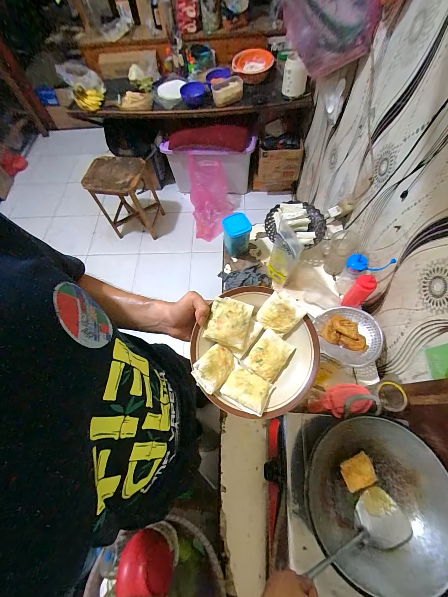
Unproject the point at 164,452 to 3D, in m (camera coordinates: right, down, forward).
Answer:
(-0.088, 0.227, 0.357)

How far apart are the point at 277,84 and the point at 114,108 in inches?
38.07

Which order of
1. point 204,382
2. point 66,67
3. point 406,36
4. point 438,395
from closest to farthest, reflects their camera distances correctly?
point 204,382, point 438,395, point 406,36, point 66,67

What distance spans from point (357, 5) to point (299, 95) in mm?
765

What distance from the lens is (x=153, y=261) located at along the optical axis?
1.83 meters

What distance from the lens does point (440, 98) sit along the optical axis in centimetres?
52.6

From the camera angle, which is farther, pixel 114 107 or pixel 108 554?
pixel 114 107

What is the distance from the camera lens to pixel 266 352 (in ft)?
1.33

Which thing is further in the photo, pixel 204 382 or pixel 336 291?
pixel 336 291

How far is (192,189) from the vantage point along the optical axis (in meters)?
1.59

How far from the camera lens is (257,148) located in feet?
5.30

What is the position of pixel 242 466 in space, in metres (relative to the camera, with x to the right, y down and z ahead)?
(0.056, 0.498, 0.713)

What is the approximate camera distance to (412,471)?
54.4 centimetres

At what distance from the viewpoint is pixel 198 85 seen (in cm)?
132.3

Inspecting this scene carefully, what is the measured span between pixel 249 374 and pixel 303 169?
5.152ft

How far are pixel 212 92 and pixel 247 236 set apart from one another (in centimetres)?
111.9

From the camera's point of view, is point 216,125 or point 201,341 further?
point 216,125

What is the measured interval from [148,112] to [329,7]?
1090 mm

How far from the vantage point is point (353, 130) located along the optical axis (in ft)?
3.09

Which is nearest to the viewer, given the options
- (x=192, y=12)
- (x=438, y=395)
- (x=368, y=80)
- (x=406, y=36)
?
(x=438, y=395)

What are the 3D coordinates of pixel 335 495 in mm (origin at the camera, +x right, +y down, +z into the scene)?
(257, 453, 555)

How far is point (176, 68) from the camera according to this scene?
1.54 meters

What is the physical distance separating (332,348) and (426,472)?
1.030 feet
